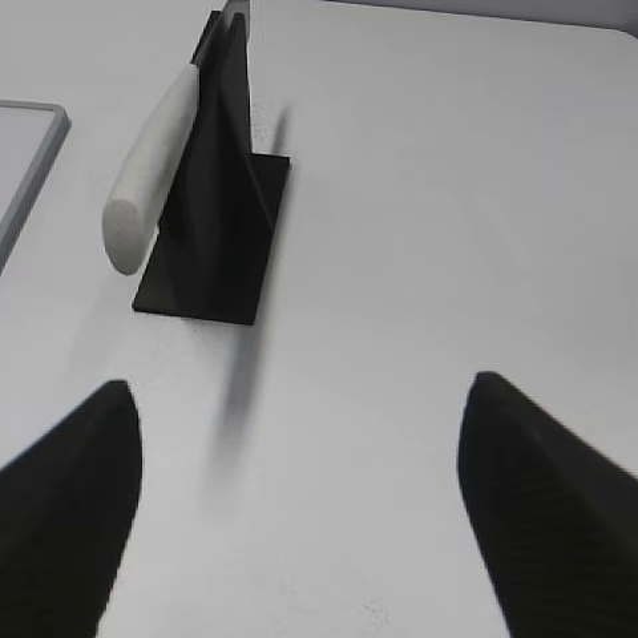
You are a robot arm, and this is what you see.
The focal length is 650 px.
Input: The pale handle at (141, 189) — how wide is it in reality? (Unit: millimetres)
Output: 24mm
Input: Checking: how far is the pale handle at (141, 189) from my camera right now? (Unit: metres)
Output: 0.287m
